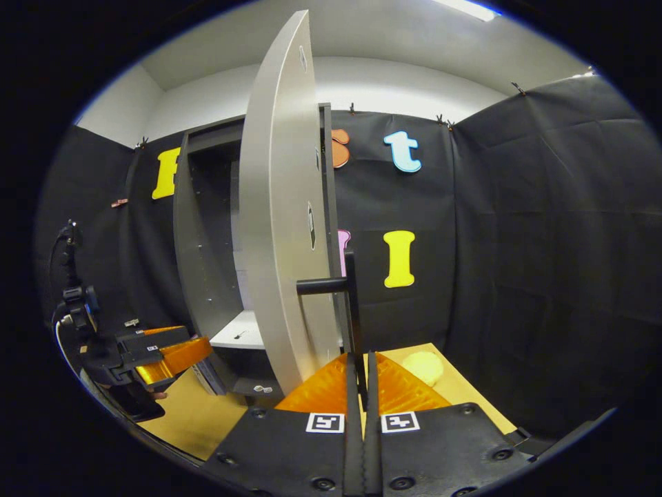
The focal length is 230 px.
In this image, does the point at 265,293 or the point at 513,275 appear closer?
the point at 265,293

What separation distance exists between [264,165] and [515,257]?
3.210ft

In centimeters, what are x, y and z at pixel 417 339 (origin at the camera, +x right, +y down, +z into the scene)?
(45.8, 56.3, 104.2)

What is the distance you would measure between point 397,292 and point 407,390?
1.000 metres

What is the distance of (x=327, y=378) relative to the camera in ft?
0.338

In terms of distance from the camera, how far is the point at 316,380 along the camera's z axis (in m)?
0.101

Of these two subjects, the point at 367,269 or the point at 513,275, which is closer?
the point at 513,275

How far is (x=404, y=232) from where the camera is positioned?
39.98 inches

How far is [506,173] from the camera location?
691 millimetres

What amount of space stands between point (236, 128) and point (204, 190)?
213 mm

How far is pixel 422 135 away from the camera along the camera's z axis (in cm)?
102.1

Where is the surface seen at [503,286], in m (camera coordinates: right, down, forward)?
(0.741, 0.187, 0.730)

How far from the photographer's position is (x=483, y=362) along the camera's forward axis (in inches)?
30.09

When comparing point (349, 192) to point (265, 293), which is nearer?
point (265, 293)

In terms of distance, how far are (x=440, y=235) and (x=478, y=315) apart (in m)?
0.506

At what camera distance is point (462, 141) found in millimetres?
949

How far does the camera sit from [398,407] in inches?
2.65

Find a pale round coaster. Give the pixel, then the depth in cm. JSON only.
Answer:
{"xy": [424, 366], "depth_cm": 57.5}

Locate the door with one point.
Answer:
[283, 228]
